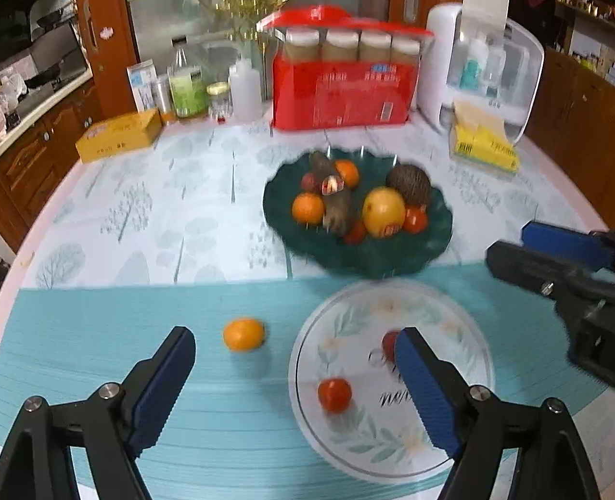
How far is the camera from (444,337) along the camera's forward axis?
0.875 ft

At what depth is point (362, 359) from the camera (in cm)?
25.4

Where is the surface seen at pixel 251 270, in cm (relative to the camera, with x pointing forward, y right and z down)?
(31.7, -6.0, 2.2)

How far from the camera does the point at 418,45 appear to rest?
0.43m

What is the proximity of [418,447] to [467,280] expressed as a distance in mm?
199

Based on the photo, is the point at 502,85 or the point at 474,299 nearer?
the point at 474,299

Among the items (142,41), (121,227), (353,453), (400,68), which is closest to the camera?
(353,453)

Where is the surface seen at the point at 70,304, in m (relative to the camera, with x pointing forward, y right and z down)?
(0.271, -0.289, 0.066)

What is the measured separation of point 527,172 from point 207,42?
30.31 inches

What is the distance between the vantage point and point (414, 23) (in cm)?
52.5

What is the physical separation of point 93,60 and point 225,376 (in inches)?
30.11

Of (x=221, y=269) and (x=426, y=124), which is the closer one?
(x=221, y=269)

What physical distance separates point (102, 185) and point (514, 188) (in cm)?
74.8

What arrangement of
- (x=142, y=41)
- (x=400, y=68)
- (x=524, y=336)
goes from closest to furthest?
1. (x=524, y=336)
2. (x=400, y=68)
3. (x=142, y=41)

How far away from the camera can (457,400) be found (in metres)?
0.07

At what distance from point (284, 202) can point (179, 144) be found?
0.959 ft

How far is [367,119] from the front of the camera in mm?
530

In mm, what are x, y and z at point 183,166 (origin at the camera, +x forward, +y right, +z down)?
(452, -207, -141)

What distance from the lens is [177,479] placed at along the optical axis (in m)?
0.17

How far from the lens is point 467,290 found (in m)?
0.30

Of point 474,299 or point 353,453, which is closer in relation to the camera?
point 353,453

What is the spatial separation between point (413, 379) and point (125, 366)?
0.868ft

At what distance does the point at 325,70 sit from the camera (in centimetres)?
42.0
